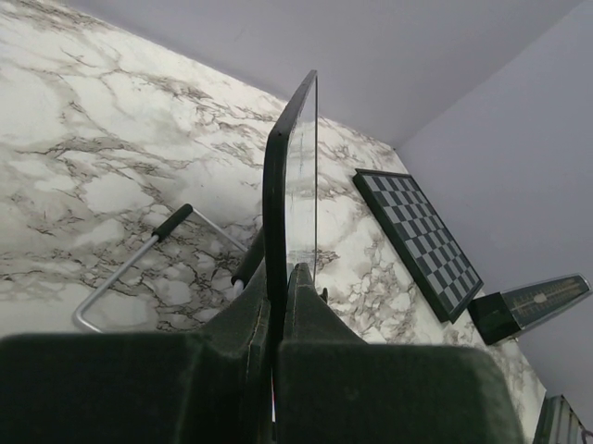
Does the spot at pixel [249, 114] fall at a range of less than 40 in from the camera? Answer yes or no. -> Yes.
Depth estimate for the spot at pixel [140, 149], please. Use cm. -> Approximately 35.1 cm.
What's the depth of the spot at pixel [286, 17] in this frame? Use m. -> Approximately 0.534 m.
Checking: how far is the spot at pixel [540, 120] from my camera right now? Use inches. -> Approximately 34.0 in.
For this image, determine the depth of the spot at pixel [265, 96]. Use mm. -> Approximately 622 mm.
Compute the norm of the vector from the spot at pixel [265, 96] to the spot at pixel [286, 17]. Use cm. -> Approximately 13.1 cm.
